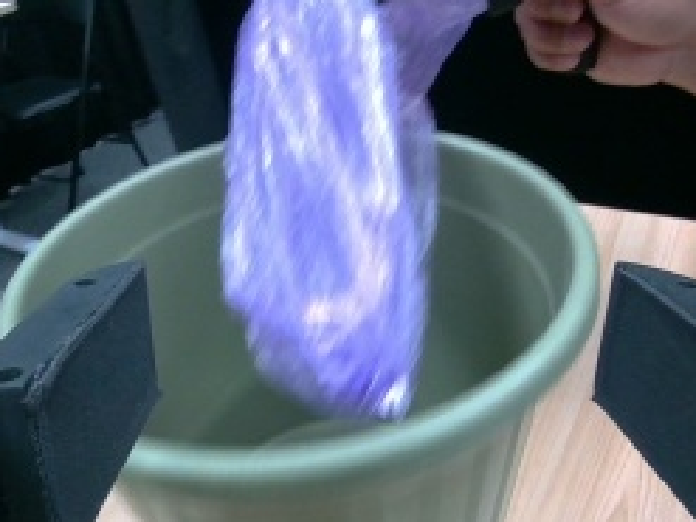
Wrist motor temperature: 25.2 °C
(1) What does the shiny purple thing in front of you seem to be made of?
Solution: Thin plastic
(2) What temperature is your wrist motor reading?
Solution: 25.2 °C
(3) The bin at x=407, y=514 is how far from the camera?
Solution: 0.163 m
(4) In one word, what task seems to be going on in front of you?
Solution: Bagging
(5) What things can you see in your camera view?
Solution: I can see a purple plastic bag, a green bin, a person's hand, a wooden surface and two dark gripper jaws.
